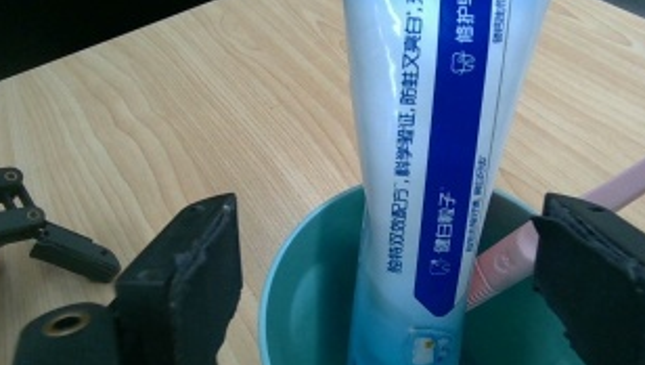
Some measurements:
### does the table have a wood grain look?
yes, the tabletop has a light wood grain pattern.

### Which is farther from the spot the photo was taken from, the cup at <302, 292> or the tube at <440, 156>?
the cup

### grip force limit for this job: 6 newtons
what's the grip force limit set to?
the grip force limit is 6 newtons.

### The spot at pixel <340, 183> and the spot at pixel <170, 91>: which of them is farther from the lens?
the spot at pixel <170, 91>

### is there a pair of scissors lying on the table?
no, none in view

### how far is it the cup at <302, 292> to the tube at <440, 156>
6.8 cm

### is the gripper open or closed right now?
it's open

